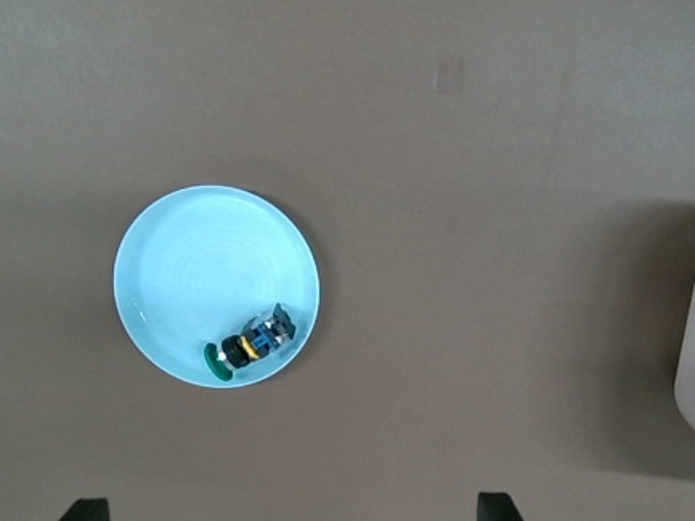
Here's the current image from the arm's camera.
I'm about to grab the light blue plate. How wide is it in centimetres? Just the number. 18.5
